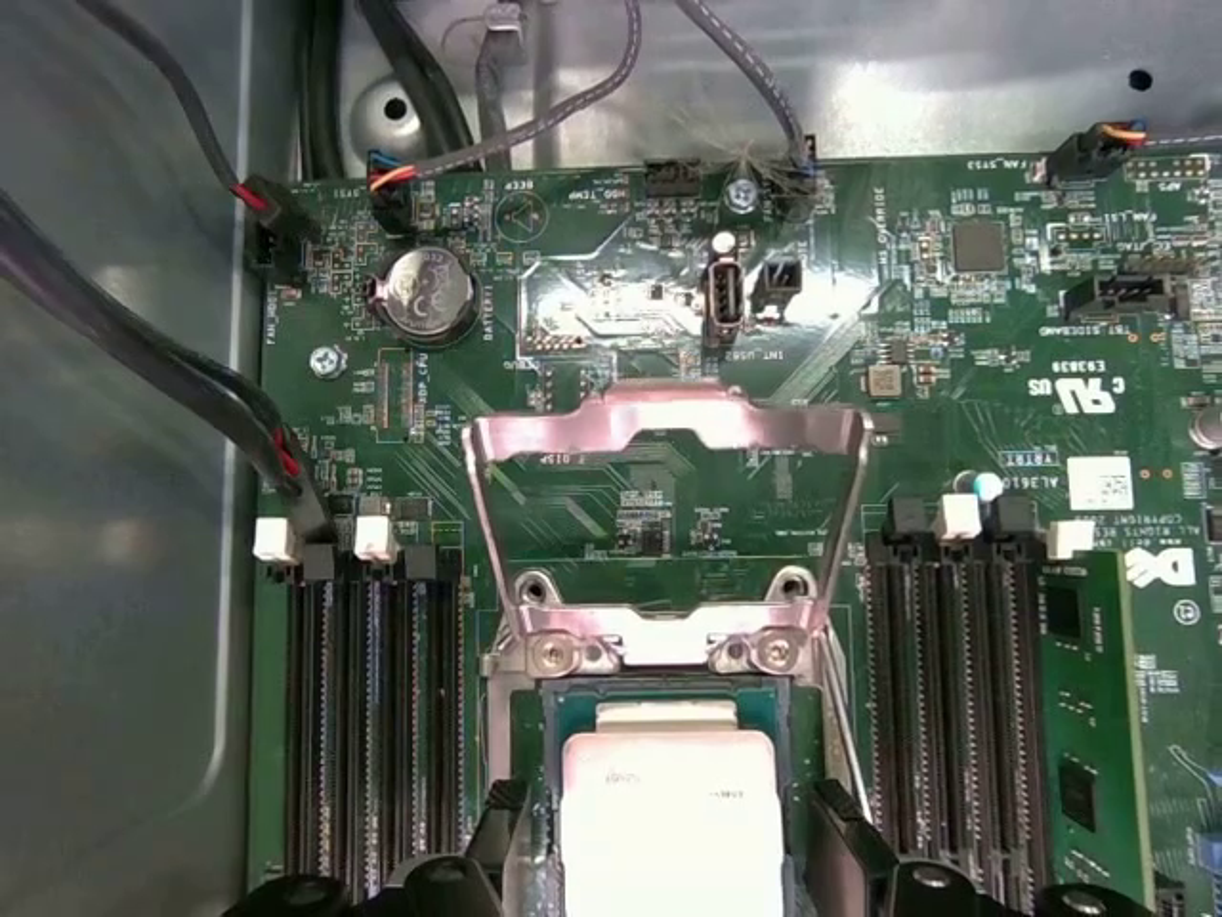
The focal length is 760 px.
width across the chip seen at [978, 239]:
11 mm
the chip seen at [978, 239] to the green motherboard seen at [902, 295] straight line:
21 mm
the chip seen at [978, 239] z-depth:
167 mm
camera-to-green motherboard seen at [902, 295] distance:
167 mm
